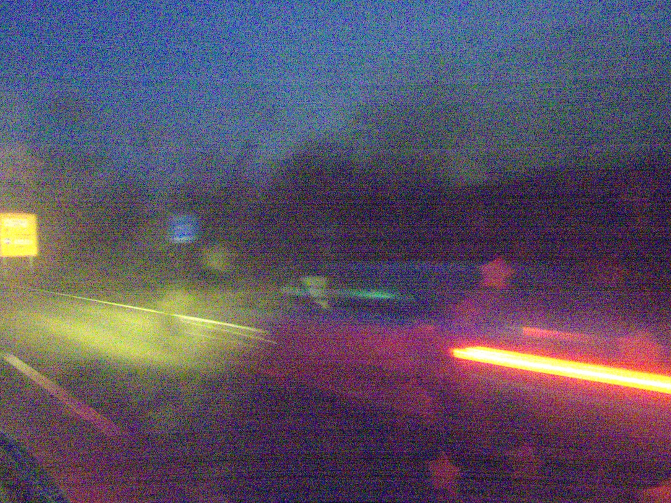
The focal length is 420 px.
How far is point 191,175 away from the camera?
28342 millimetres

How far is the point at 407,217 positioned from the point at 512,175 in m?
3.63

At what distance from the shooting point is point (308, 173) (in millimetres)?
17287

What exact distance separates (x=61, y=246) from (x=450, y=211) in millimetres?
35667

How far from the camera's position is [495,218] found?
11.3 metres

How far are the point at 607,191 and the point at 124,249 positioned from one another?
27735 millimetres

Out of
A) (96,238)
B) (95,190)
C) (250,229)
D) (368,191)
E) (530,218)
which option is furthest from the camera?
(95,190)

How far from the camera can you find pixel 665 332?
225 cm

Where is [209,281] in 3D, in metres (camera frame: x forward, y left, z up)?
(18.40, 5.42, -1.26)

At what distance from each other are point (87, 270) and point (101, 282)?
6735 millimetres

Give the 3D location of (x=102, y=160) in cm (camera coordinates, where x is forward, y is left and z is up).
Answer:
(5167, 2801, 1069)

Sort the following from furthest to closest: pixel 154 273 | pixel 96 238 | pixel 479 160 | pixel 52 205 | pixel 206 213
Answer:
pixel 52 205
pixel 96 238
pixel 206 213
pixel 154 273
pixel 479 160

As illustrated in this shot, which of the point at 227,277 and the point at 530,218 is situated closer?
the point at 530,218

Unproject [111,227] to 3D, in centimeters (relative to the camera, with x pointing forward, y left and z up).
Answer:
(3175, 1654, 171)

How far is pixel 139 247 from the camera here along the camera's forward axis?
26.6 meters

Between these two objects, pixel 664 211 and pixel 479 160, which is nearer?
pixel 664 211

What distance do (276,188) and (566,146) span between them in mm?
12660

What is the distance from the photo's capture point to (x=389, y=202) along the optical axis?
584 inches

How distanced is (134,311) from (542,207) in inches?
443

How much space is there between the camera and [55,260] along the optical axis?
127 ft

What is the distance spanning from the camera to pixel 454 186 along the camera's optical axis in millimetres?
12513

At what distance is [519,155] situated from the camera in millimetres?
12270

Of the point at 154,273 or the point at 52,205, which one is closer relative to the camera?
the point at 154,273
